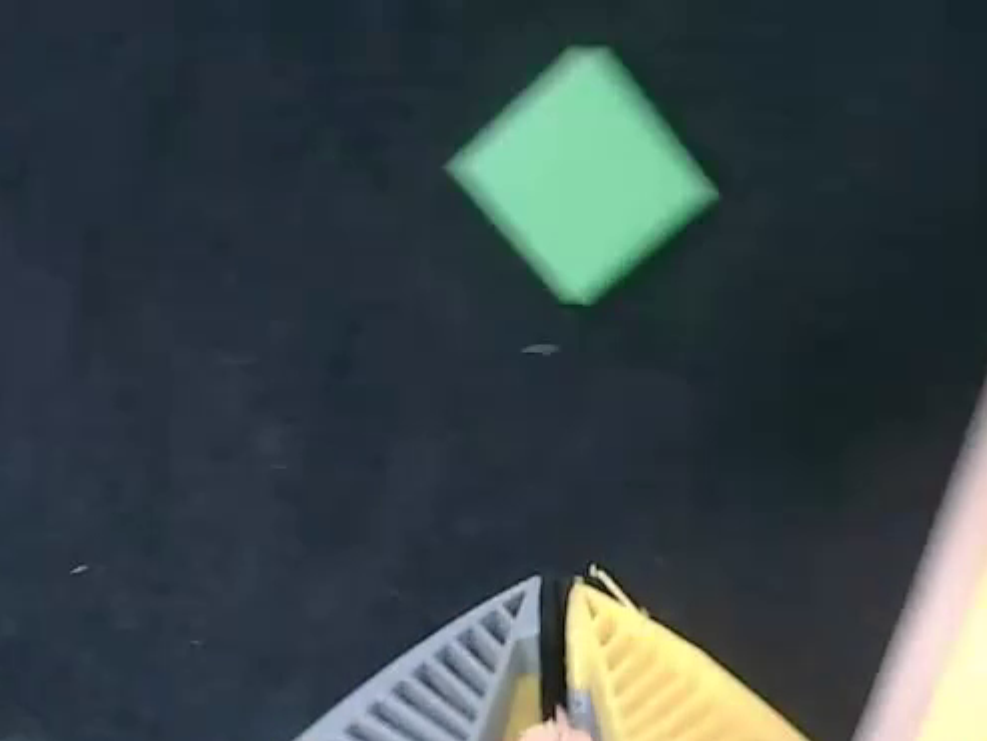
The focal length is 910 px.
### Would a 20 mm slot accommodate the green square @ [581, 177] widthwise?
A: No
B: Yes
A

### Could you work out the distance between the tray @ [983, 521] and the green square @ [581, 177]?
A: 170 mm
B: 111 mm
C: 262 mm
B

